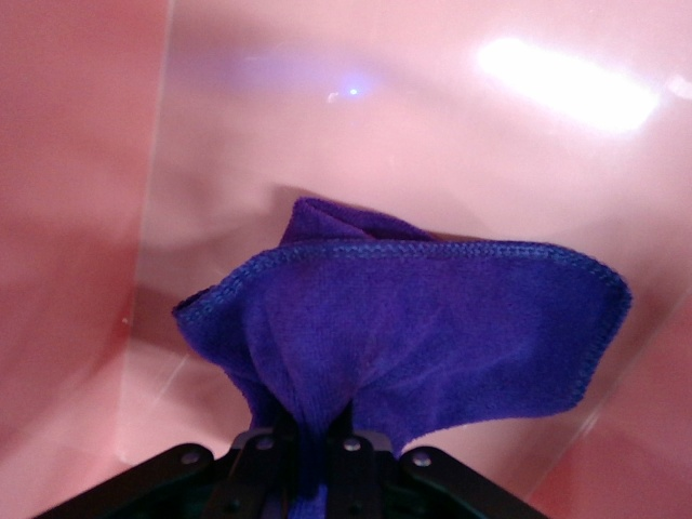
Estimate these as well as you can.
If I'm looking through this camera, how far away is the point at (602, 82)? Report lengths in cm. ~13.9cm
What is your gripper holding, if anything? A bluish-purple cloth
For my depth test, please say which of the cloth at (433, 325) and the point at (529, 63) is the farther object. the cloth at (433, 325)
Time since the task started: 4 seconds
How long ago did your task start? 4 seconds ago
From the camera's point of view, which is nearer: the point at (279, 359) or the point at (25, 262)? the point at (25, 262)
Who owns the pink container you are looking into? I can't tell from the photo who owns it.
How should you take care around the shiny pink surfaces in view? Move slowly and avoid scraping the gripper's hard jaws against them.
